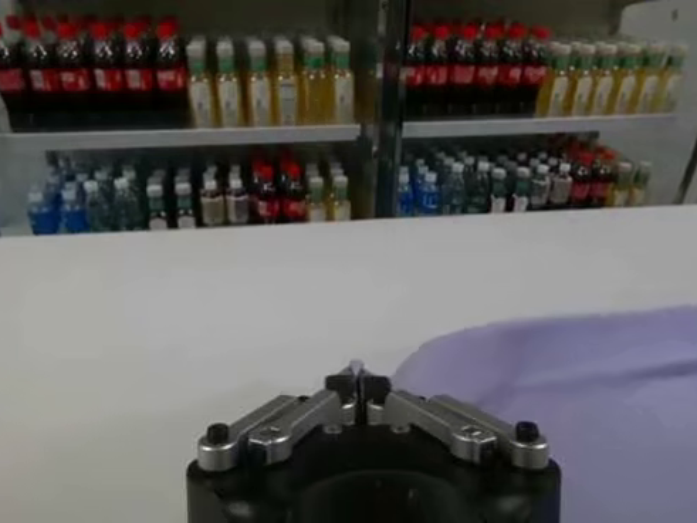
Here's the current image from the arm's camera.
[INFO] direct distance the shirt at (x=612, y=411)–pixel (x=484, y=230): 24.9 cm
[INFO] depth to the shirt at (x=612, y=411): 27.6 cm
[INFO] estimated depth of pixel (x=125, y=314): 34.1 cm
[INFO] estimated depth of pixel (x=463, y=30): 127.0 cm
[INFO] extra camera distance pixel (x=98, y=201) compared to pixel (x=665, y=212): 62.2 cm
[INFO] pixel (x=484, y=230) camera range: 49.5 cm
[INFO] pixel (x=216, y=142) observed depth: 117.8 cm
[INFO] pixel (x=630, y=222) distance from lens: 52.5 cm
